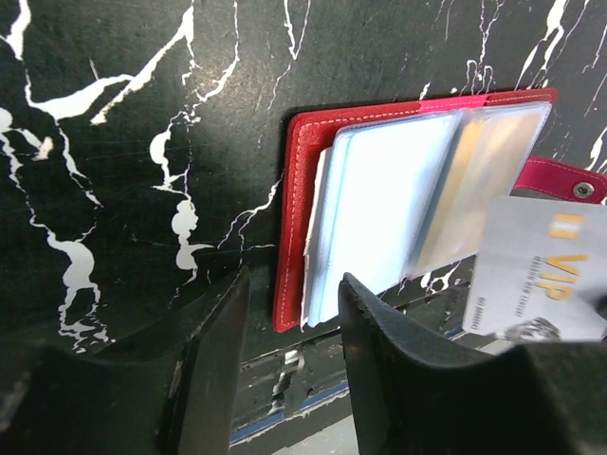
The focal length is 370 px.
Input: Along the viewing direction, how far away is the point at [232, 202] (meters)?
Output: 0.127
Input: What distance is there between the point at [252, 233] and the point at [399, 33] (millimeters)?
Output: 86
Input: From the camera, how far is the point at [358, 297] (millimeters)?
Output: 110
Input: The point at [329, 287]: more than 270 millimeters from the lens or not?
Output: no
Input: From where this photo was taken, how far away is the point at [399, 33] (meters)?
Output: 0.124
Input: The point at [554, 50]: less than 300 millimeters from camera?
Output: yes
